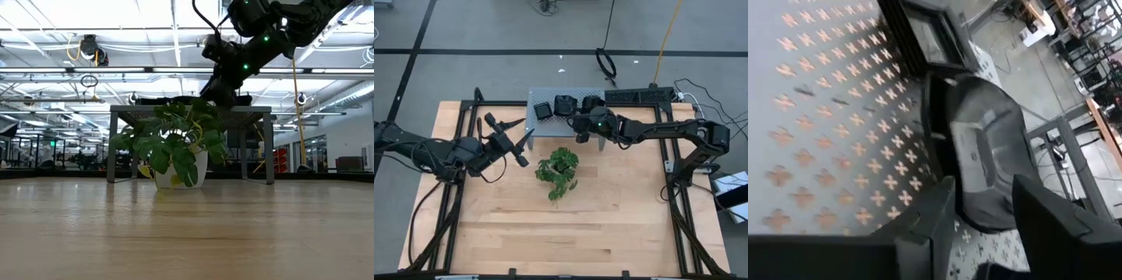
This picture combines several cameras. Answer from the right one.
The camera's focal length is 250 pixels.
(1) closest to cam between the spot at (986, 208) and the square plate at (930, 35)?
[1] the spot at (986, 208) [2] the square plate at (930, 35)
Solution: 1
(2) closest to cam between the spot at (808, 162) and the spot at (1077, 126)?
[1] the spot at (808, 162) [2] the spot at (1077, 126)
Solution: 1
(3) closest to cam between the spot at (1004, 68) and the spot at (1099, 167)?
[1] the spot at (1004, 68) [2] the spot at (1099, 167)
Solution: 2
